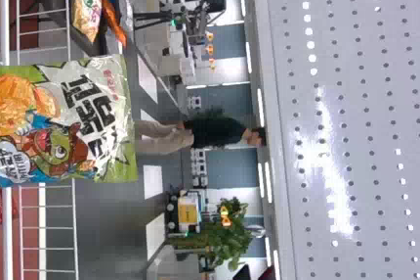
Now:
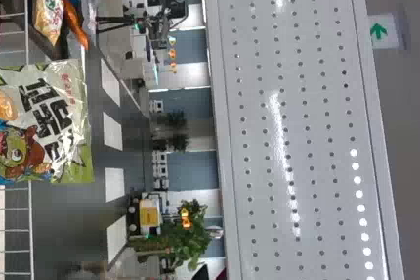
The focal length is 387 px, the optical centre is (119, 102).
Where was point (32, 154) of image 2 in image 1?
[76, 151]
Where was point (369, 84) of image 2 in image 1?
out of view
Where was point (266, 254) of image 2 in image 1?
[323, 259]
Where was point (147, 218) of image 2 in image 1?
[185, 216]
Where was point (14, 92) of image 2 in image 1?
[57, 89]
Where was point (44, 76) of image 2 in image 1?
[86, 73]
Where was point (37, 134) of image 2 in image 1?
[80, 131]
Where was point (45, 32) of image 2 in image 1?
[83, 30]
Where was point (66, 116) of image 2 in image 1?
[109, 112]
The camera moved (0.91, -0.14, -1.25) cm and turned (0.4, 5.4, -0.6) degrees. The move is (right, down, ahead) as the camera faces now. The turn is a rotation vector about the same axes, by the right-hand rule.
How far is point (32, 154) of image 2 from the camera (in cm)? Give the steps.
Same point in image 1: (76, 151)
Lens distortion: small
Without the rotation = (76, 151) rotated by (-0.4, -5.4, 0.6) degrees = (38, 154)
Parallax in x = 38 - 32 = 6 px, too small to triangulate
Estimated depth ≈ 44.9 cm
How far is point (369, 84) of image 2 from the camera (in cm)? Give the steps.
Same point in image 1: out of view, so can't triangulate
Estimated depth ≈ 45.6 cm
